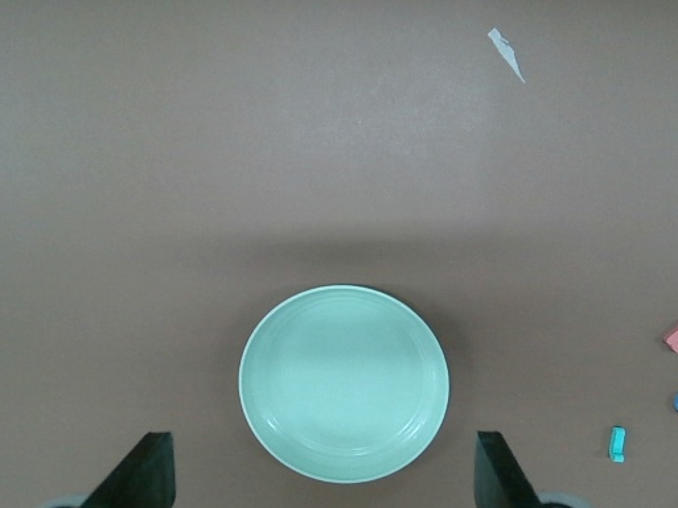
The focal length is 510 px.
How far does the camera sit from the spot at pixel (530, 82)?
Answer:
~44.6 cm
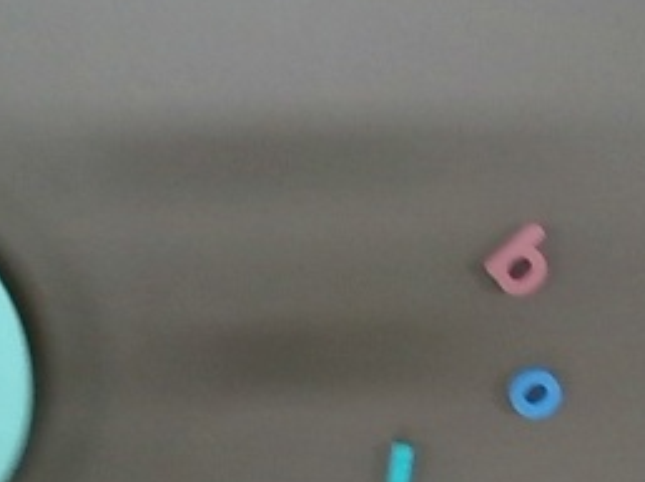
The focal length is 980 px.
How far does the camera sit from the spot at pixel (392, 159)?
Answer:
~44.4 cm
